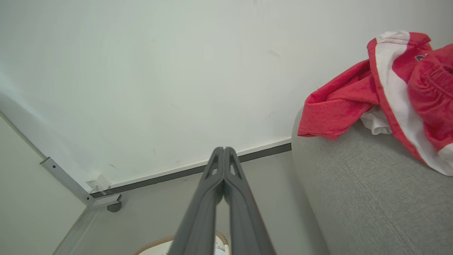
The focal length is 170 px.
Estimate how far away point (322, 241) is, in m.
0.465
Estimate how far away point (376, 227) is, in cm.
19.4
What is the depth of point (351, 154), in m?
0.260
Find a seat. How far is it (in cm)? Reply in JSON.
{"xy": [371, 198], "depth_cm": 21.0}
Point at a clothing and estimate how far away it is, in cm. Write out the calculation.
Location: (382, 99)
Edges: (378, 133), (405, 31)
Span in the image = sqrt((405 - 378)^2 + (133 - 31)^2) = 106 px
Physical span: about 13.6 cm
Distance from the camera = focal length * physical span / span in the image = 170 * 13.6 / 106 = 21.8 cm
